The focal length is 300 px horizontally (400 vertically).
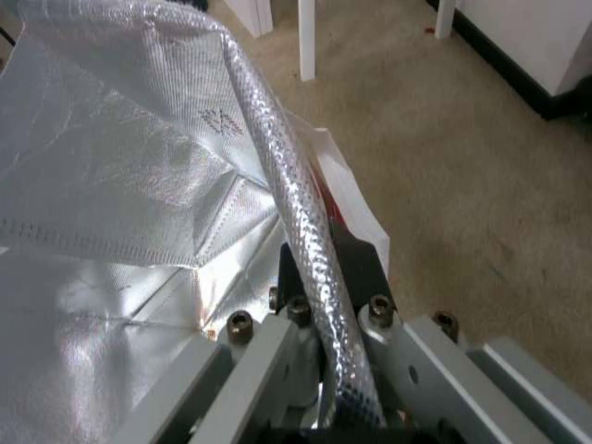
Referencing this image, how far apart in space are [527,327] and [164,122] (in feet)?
2.303

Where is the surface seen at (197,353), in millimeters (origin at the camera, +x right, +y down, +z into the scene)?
(-25, 25, 78)

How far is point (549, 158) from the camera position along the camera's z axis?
30.73 inches

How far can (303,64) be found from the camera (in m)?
1.039

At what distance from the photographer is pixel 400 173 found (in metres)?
0.817

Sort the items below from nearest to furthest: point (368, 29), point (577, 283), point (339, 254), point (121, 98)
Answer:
1. point (339, 254)
2. point (121, 98)
3. point (577, 283)
4. point (368, 29)

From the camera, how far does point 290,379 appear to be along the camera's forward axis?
0.282 feet

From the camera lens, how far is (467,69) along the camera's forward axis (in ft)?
3.254

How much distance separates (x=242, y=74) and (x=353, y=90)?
0.960 meters

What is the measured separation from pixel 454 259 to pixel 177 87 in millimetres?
670

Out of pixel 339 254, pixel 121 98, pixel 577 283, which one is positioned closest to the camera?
pixel 339 254

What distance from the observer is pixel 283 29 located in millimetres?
1277

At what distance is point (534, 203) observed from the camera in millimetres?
723

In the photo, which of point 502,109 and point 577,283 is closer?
point 577,283

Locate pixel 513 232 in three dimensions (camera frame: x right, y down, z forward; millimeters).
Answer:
(512, 13, 692)

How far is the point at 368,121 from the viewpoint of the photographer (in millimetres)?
935

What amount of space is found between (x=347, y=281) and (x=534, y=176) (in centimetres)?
89.0

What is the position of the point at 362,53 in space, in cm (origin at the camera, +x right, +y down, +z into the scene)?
(25.4, -48.0, 111.5)

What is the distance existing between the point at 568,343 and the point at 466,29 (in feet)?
2.808

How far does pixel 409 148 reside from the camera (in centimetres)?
85.9

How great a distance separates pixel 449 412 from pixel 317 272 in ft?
0.151

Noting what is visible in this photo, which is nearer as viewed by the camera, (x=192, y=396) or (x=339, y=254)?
(x=192, y=396)
